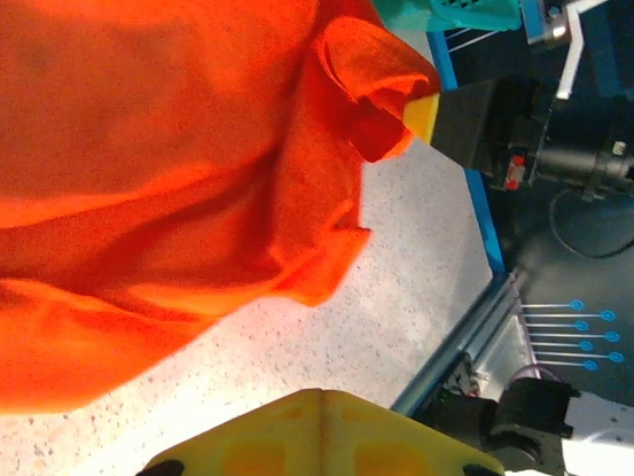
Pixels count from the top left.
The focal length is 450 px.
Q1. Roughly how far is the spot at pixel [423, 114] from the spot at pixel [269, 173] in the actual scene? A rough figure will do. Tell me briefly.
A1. Approximately 0.12 metres.

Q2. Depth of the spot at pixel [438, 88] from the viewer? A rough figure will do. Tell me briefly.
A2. 0.34 metres from the camera.

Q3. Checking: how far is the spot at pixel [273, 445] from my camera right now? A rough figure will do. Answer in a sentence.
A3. The depth is 0.07 metres.

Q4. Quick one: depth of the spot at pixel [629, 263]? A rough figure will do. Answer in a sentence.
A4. Its depth is about 0.61 metres.

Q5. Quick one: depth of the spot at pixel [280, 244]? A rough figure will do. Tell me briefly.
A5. Roughly 0.32 metres from the viewpoint.

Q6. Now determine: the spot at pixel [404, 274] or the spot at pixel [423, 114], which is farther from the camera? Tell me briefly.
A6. Probably the spot at pixel [404, 274].

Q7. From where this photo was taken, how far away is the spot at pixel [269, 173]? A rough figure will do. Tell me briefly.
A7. Estimated at 0.36 metres.

